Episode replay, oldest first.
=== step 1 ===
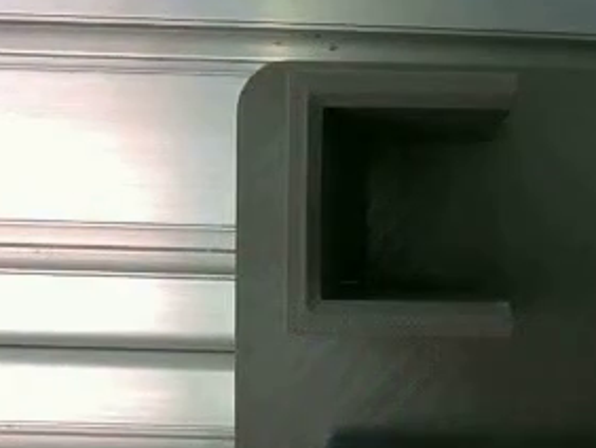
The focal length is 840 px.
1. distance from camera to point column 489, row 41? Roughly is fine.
16cm.
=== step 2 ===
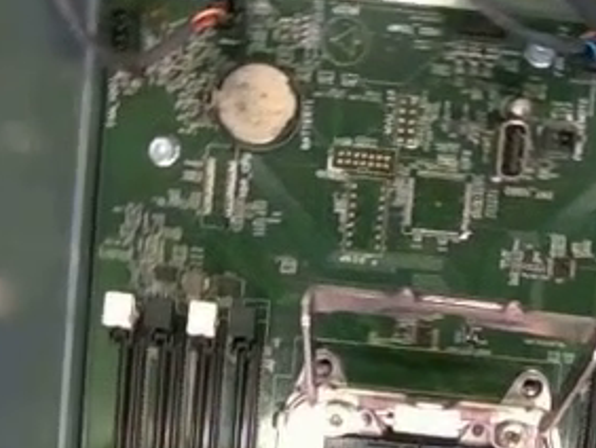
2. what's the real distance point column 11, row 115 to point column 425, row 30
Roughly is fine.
10cm.
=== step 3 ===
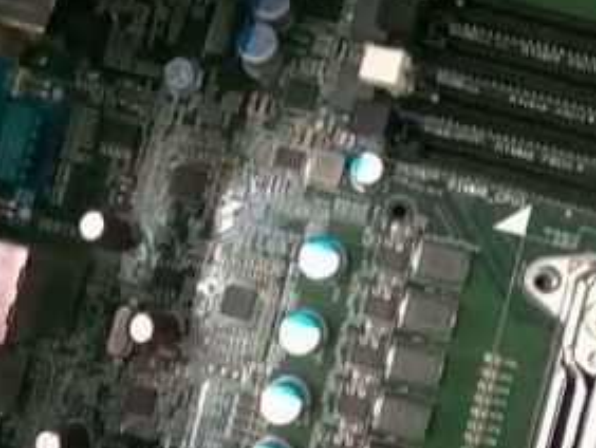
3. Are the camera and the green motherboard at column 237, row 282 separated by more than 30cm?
No.
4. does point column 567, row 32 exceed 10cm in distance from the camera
Yes.
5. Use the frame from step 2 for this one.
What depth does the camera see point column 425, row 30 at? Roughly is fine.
22cm.
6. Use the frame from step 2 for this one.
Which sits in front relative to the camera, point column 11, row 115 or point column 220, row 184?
Point column 11, row 115.
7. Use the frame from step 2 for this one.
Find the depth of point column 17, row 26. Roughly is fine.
18cm.
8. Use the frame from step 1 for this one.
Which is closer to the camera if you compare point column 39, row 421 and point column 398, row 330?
Point column 398, row 330.
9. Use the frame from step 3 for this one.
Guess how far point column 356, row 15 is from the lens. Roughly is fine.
17cm.
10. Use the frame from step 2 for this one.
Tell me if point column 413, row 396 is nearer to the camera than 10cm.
No.
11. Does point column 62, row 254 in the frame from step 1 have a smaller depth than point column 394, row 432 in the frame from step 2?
Yes.
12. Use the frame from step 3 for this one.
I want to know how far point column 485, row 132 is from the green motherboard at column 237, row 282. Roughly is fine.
6cm.
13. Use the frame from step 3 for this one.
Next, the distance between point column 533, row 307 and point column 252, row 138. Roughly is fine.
7cm.
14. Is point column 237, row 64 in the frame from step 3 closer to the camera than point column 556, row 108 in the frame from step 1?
No.
